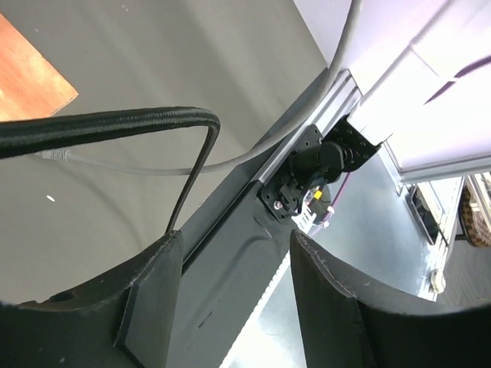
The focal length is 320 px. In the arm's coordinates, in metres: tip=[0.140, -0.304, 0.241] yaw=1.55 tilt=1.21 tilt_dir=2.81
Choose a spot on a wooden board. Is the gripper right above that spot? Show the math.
Wooden board: at (13, 85)
Spot straight below the gripper: (97, 256)
Offset right in the picture ≈ -0.093 m
Offset up in the picture ≈ 0.150 m
Picture right, in the arm's axes = (cos(yaw), sin(yaw)) = (cos(1.55), sin(1.55)) = (0.021, 1.000)
Picture up, in the arm's axes = (-sin(yaw), cos(yaw)) = (-1.000, 0.021)
Move = offset right × picture right + offset up × picture up = -0.093 × (0.021, 1.000) + 0.150 × (-1.000, 0.021) = (-0.152, -0.090) m
Goal = tip + move = (0.140, -0.304) + (-0.152, -0.090) = (-0.012, -0.394) m
Distance to move = √((-0.152)² + (-0.090)²) = 0.177 m
Lined up (within 0.02 m)? 0.177 ≥ 0.02, so no
